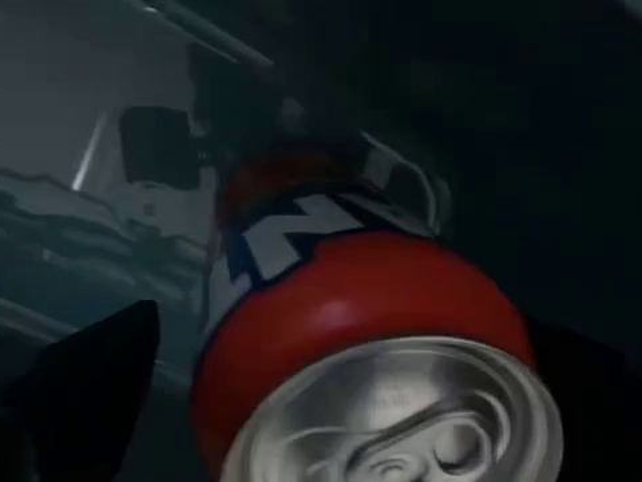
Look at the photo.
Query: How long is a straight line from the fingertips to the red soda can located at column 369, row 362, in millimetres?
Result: 43mm
